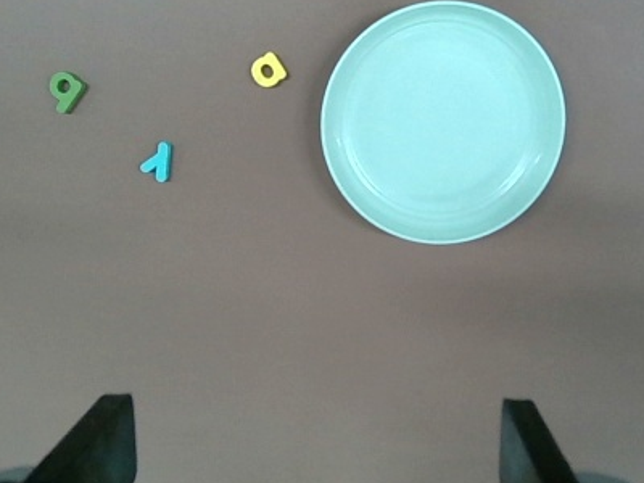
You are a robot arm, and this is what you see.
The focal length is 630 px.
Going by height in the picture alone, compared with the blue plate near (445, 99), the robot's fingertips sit lower.
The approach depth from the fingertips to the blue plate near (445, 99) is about 14.5 in.
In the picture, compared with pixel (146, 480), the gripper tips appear higher.
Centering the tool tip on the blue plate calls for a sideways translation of 3.2 in right.
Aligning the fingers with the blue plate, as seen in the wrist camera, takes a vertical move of 3.6 in up.
